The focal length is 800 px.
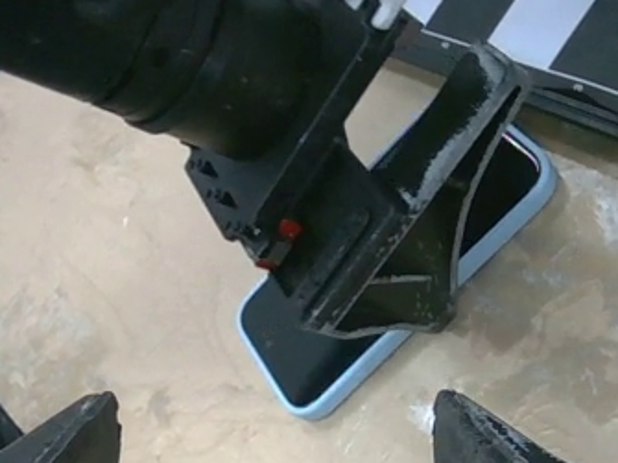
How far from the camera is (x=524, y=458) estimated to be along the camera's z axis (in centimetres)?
10.6

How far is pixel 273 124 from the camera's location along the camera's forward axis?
0.816ft

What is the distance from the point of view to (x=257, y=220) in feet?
0.834

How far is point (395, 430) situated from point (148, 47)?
183 millimetres

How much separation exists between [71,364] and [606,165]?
316mm

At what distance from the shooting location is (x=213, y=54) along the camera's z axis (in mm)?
227

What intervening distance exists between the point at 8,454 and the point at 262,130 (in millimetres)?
159

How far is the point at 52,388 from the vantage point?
470 millimetres

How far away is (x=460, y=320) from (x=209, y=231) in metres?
0.168

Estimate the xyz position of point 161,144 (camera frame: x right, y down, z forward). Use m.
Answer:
(-0.092, -0.053, 0.504)

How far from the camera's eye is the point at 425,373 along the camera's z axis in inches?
12.74

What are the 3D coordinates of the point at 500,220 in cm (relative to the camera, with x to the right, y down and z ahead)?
(7.5, -0.4, 32.0)

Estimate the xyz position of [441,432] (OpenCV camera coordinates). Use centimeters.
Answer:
(2.3, 3.5, 13.9)

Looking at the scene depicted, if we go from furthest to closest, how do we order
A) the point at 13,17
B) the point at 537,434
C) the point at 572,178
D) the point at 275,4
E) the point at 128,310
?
the point at 128,310 → the point at 572,178 → the point at 537,434 → the point at 275,4 → the point at 13,17

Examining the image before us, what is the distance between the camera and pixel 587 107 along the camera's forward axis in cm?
30.7

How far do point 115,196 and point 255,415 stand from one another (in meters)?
0.206

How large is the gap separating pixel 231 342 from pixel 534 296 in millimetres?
155

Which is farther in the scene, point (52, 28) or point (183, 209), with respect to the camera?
point (183, 209)

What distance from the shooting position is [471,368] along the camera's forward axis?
313mm

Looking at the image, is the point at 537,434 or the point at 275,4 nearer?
the point at 275,4

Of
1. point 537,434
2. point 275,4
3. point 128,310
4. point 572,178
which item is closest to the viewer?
point 275,4

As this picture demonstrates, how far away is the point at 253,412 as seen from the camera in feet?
1.211

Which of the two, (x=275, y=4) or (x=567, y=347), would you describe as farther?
(x=567, y=347)
